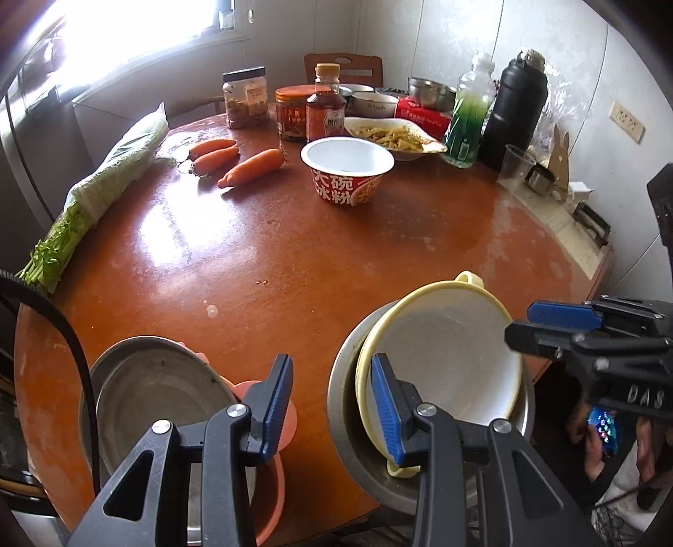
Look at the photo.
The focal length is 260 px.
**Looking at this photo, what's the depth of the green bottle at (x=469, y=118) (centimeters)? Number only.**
31.4

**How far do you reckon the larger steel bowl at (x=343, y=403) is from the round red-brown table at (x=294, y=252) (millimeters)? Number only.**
160

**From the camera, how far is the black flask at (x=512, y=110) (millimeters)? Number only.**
304

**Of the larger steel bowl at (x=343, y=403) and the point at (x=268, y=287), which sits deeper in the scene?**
point at (x=268, y=287)

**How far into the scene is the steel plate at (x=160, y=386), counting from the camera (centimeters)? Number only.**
13.7

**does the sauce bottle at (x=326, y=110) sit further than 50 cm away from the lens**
nope

